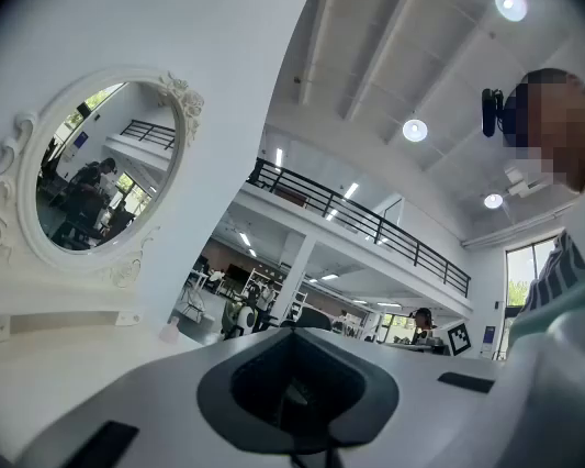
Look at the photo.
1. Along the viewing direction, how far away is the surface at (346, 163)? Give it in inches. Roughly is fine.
174 inches.
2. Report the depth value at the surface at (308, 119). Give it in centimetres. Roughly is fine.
438 centimetres.
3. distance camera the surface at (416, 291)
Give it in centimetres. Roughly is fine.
327 centimetres.
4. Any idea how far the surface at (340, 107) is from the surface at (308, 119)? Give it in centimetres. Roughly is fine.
104 centimetres.
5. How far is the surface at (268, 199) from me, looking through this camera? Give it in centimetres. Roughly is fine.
320 centimetres.
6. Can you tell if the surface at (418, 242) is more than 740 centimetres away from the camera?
No.
